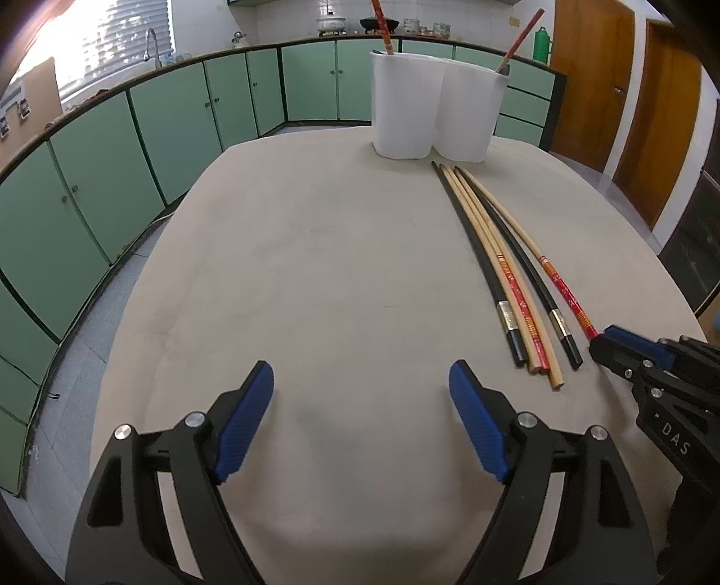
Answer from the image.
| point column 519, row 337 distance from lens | 13.6 centimeters |
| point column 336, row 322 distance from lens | 14.8 centimeters |
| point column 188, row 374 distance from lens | 12.6 centimeters |
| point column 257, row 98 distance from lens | 147.3 centimeters |
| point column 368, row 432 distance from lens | 11.1 centimeters |
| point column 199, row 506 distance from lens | 3.9 centimeters |
